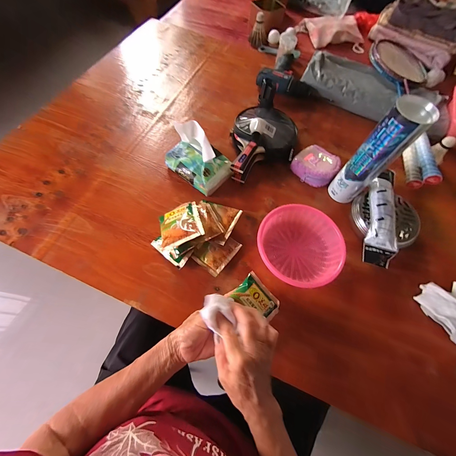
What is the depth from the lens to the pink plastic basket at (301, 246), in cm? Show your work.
Edge pixels: (257, 246), (345, 246)
Actual span across the line of sight: about 18.4 cm
Span in the image = 345 - 257 = 88 px
Focal length: about 220 px
Depth = focal length * actual span / span in the image = 220 * 18.4 / 88 = 46.0 cm
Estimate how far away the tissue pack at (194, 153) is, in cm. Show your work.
Edge pixels: (174, 123), (228, 178)
Actual span across the line of sight: about 17.5 cm
Span in the image = sqrt((228 - 174)^2 + (178 - 123)^2) = 77 px
Depth = focal length * actual span / span in the image = 220 * 17.5 / 77 = 50.0 cm
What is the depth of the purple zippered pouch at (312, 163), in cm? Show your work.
Edge pixels: (295, 155), (334, 176)
Actual span across the line of sight: about 11.1 cm
Span in the image = sqrt((334 - 295)^2 + (176 - 155)^2) = 44 px
Depth = focal length * actual span / span in the image = 220 * 11.1 / 44 = 55.5 cm
